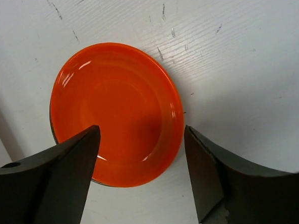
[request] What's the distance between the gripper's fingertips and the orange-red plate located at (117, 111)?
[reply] 7.5 centimeters
